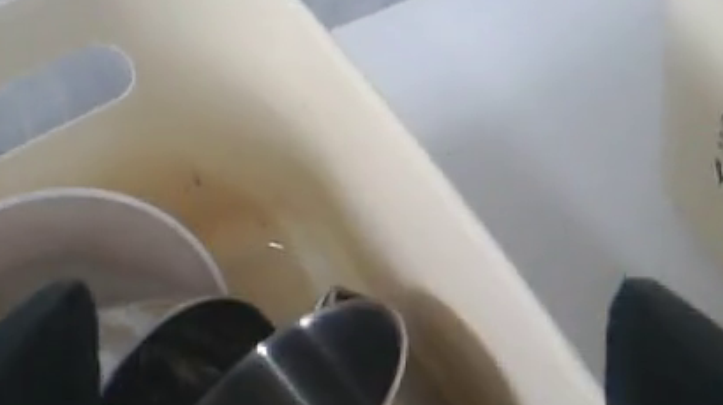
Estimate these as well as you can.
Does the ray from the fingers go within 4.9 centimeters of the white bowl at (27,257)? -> No.
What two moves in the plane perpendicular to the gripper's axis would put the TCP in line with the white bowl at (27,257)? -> 3.8 inches to the left; 2.5 inches down.
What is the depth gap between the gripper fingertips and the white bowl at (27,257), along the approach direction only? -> Roughly 5.2 inches.
